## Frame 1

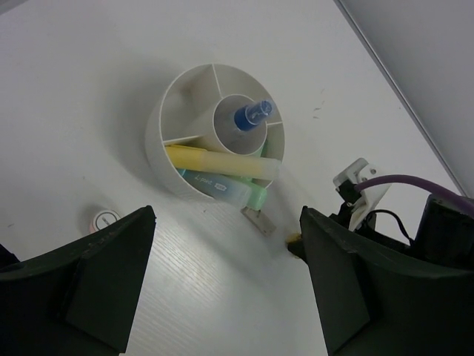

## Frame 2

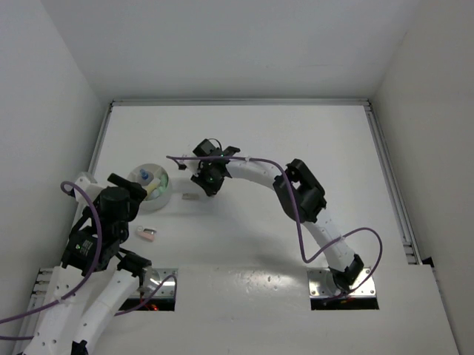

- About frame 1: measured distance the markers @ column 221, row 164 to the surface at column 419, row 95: 627 mm
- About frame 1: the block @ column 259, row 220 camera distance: 405 mm
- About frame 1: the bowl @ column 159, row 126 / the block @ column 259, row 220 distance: 205 mm
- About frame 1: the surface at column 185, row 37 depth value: 391 mm
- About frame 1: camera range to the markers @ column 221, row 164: 269 mm
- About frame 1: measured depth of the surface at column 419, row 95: 677 mm
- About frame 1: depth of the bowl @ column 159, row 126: 260 mm
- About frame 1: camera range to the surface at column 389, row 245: 314 mm
